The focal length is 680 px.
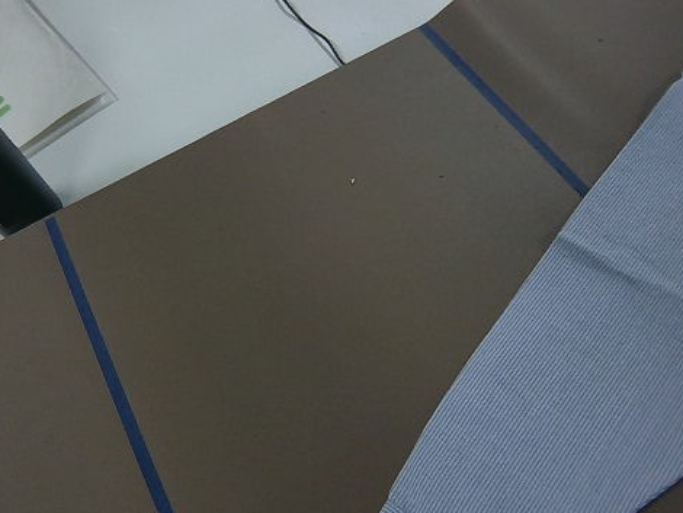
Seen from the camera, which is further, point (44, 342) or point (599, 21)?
point (599, 21)

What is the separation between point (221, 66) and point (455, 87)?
32.4 centimetres

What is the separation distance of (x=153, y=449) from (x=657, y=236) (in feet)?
1.36

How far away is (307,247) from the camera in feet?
1.83

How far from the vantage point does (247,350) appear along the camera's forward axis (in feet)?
1.71

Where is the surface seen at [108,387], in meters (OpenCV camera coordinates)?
(-0.180, 0.101, 0.516)

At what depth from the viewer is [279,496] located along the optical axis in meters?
0.47

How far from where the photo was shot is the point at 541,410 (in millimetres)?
477

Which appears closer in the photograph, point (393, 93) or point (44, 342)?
point (44, 342)

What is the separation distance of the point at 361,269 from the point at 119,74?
1.537 feet

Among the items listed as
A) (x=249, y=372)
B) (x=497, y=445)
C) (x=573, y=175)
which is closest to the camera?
(x=497, y=445)

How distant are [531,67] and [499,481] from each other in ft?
1.22

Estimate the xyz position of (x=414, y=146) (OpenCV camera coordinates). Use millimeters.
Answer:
(64, -97, 598)

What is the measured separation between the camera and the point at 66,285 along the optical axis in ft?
1.85

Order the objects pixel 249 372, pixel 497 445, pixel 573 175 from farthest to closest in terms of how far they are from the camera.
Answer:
pixel 573 175 → pixel 249 372 → pixel 497 445

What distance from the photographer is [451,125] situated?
0.60 m

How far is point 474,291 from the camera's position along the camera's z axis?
0.53 m

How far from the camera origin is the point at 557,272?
0.53 metres

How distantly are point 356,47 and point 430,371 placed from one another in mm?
456

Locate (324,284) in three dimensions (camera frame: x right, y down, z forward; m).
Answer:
(-0.014, 0.022, 0.541)

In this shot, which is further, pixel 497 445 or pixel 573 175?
pixel 573 175

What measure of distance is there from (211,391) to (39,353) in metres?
0.15

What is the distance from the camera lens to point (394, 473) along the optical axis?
0.47 metres
